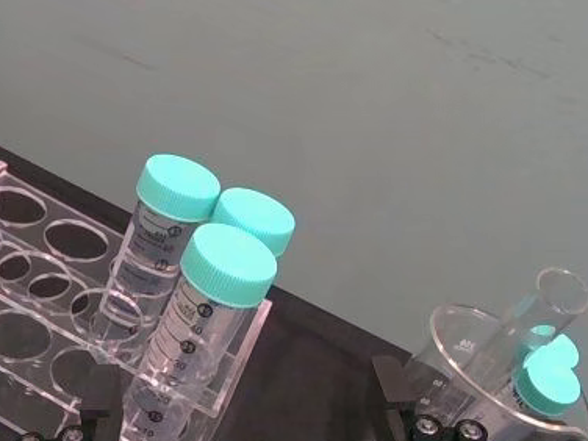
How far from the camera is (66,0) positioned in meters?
0.723

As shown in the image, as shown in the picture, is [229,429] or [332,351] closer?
[229,429]

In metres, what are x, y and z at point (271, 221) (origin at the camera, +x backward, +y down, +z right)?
(-0.244, 0.000, -0.009)

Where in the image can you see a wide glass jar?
(487, 374)

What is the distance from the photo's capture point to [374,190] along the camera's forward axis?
765mm

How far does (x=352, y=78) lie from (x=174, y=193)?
1.657 feet

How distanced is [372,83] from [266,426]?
46.0 cm

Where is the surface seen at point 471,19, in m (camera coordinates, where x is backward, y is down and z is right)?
(-0.652, -0.211, 0.184)

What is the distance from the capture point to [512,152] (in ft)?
2.317

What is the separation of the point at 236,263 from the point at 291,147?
1.813ft

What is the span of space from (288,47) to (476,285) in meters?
0.369

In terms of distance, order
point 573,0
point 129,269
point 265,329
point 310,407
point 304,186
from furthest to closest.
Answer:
point 304,186, point 573,0, point 265,329, point 310,407, point 129,269

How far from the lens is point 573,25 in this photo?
636 millimetres

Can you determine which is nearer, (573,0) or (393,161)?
(573,0)

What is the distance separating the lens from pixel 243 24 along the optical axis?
70.1 centimetres

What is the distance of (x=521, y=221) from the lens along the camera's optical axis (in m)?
0.741

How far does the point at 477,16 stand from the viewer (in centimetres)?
64.9

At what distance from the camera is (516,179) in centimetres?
71.8
